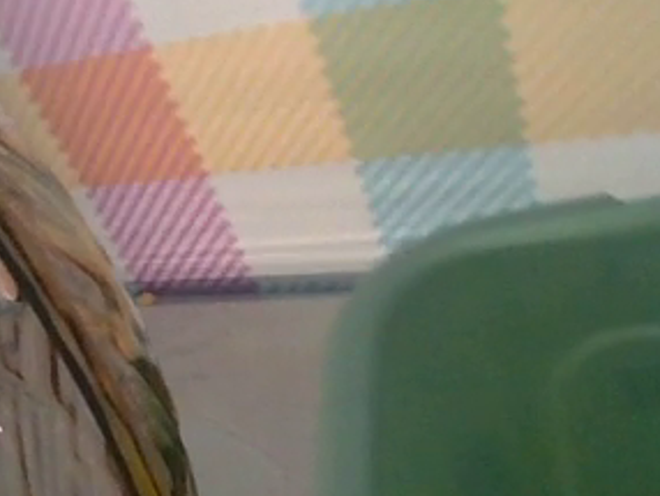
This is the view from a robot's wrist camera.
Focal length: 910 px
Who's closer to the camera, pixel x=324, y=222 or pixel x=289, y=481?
pixel x=289, y=481

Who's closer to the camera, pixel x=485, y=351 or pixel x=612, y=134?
pixel x=485, y=351

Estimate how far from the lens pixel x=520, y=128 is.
0.454m

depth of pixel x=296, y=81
0.461m

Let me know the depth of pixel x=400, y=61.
0.441m

